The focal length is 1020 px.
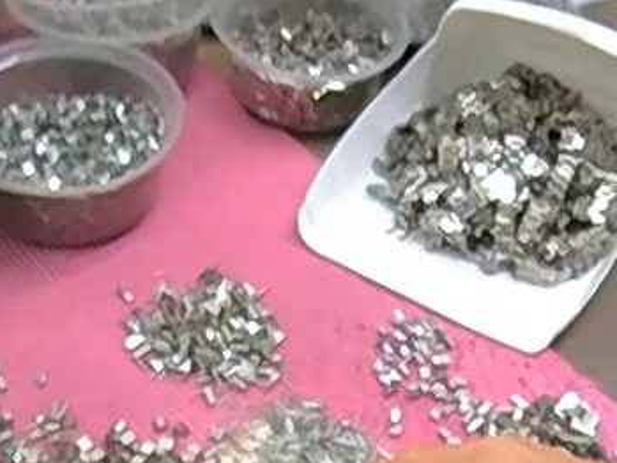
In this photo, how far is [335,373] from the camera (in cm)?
46.5

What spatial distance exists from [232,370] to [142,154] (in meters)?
0.116

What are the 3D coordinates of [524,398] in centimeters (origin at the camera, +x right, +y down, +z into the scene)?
(9.7, 7.5, 45.7)

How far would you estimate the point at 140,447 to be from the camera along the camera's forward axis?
0.430 metres

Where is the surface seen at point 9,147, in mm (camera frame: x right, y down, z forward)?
(-153, -43, 531)

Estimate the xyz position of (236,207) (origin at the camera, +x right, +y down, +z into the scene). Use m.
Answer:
(-0.038, -0.012, 0.538)

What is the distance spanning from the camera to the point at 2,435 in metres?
0.434

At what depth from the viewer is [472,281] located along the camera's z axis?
1.667 feet

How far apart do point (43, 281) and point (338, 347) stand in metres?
0.149

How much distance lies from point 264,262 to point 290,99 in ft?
0.359

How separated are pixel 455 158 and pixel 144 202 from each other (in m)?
0.163

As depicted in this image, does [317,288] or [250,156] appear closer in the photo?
[317,288]

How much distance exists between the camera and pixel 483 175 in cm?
52.9

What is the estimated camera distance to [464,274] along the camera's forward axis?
1.675 feet

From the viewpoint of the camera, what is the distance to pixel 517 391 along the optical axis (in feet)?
1.509

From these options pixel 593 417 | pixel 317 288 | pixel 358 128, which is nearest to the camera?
pixel 593 417

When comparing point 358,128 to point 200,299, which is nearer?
point 200,299

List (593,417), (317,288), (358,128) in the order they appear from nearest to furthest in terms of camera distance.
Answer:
1. (593,417)
2. (317,288)
3. (358,128)

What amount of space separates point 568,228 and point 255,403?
0.190m

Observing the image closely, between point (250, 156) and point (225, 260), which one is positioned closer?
point (225, 260)

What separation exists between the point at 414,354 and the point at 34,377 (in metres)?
0.172

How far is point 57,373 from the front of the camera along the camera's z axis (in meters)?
0.460

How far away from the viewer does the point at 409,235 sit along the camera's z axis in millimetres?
528
